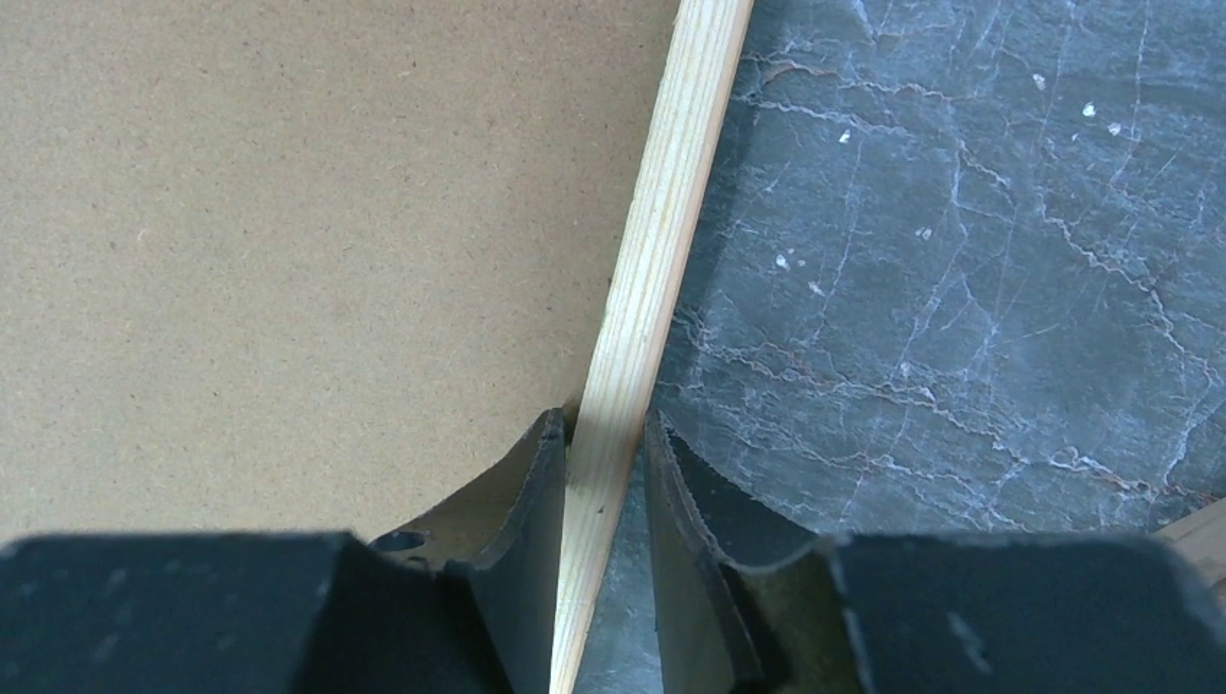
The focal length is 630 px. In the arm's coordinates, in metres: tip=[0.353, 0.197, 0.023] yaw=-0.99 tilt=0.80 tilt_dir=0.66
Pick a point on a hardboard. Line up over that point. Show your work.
Hardboard: pixel (317, 188)
Spot straight below the gripper: (604, 421)
Offset right in the image ~ -0.072 m
Offset up in the image ~ 0.057 m
Image right, in the arm's axes = (cos(yaw), sin(yaw)) = (cos(-0.99), sin(-0.99)) = (0.549, -0.836)
Image up, in the arm's axes = (-sin(yaw), cos(yaw)) = (0.836, 0.549)
Move = offset right * image right + offset up * image up = -0.072 * (0.549, -0.836) + 0.057 * (0.836, 0.549) = (0.008, 0.091) m
New position = tip + move = (0.353, 0.197) + (0.008, 0.091) = (0.361, 0.288) m
Distance to move = sqrt(0.008**2 + 0.091**2) = 0.091 m
Lined up before moving (within 0.02 m)? 0.091 >= 0.02, so no
